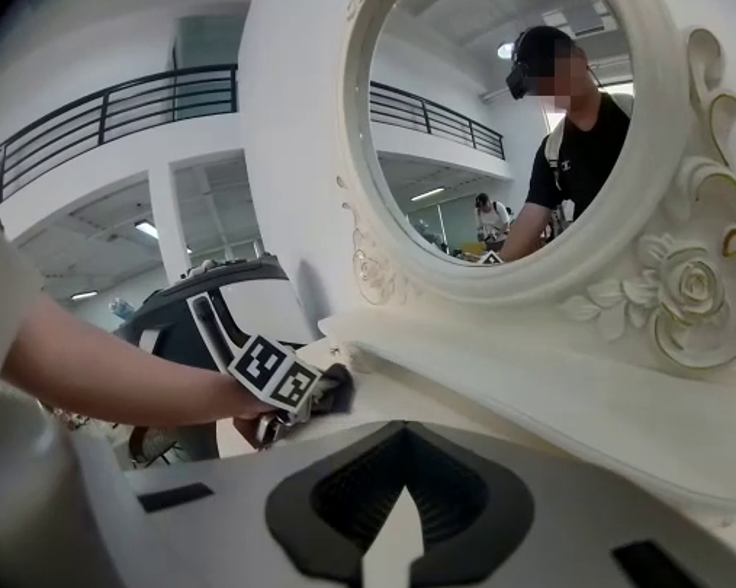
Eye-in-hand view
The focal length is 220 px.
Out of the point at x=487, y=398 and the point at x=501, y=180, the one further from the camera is the point at x=501, y=180.
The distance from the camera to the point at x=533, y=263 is 19.4 cm.
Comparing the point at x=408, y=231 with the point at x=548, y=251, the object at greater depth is the point at x=408, y=231.
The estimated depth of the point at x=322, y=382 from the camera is 36.3 cm.
